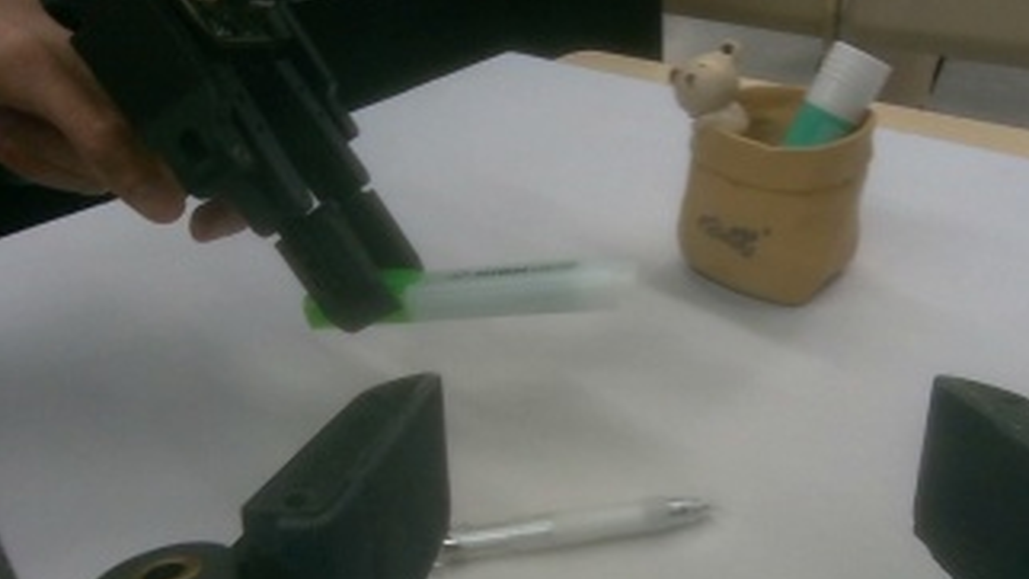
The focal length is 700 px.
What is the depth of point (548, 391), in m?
0.292
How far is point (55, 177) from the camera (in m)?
0.245
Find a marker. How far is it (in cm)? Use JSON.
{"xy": [656, 516], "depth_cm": 22.9}
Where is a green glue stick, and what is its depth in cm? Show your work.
Position in the image: (851, 71)
Edges: (808, 90), (862, 119)
Span in the image = sqrt((862 - 808)**2 + (119 - 90)**2) = 61 px
True span ~ 2.5 cm
Distance = focal length * true span / span in the image = 700 * 2.5 / 61 = 28.7 cm
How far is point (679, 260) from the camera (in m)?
0.361
